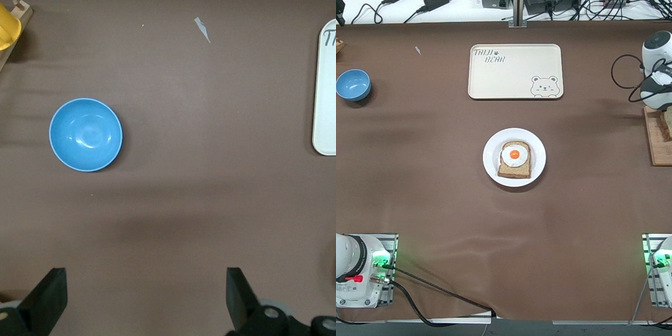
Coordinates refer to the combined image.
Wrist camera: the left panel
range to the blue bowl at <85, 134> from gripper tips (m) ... 0.427
